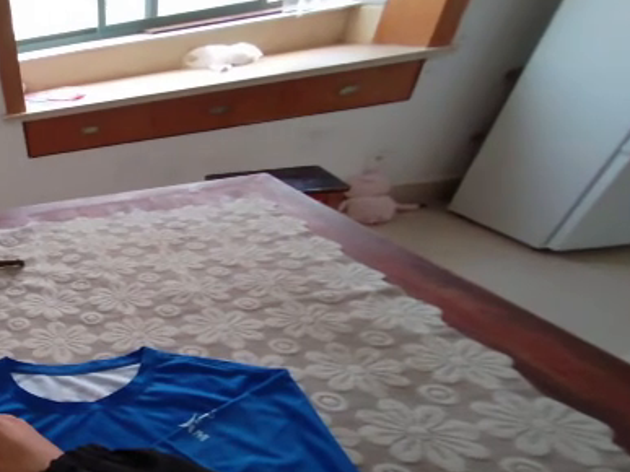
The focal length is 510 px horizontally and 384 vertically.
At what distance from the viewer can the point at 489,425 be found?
0.608 m

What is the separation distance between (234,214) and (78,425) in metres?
0.642

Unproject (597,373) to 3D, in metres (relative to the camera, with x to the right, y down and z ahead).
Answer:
(0.243, 0.187, 0.720)

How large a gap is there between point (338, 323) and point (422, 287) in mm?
155

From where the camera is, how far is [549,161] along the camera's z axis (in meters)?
2.569

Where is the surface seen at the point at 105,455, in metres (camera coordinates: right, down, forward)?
(-0.133, 0.231, 0.382)

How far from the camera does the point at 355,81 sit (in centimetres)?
253.8

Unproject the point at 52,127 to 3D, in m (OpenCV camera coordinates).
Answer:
(-0.866, -0.600, 1.924)

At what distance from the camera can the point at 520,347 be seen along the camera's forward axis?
29.28 inches

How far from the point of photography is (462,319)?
0.782 metres

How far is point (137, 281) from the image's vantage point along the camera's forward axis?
0.749 metres

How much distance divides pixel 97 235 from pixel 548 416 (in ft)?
2.008

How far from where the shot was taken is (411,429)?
576 millimetres

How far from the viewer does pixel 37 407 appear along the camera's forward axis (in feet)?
1.545

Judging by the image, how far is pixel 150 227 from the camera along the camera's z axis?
3.068 feet
